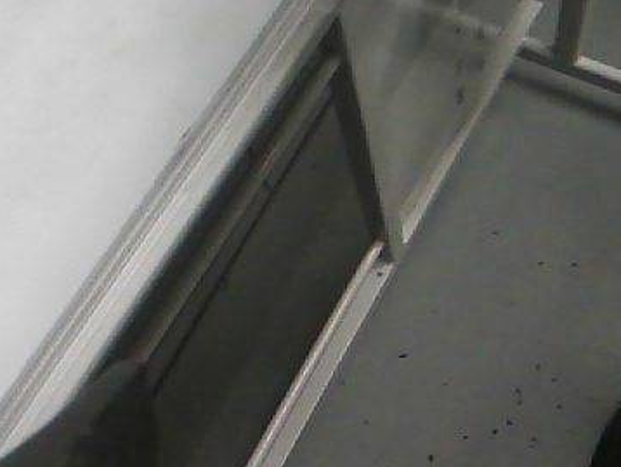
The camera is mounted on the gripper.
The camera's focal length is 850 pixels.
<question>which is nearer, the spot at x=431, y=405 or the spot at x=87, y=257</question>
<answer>The spot at x=87, y=257.</answer>
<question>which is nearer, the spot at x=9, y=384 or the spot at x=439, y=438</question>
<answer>The spot at x=9, y=384.</answer>
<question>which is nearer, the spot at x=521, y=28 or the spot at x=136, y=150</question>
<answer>The spot at x=136, y=150.</answer>
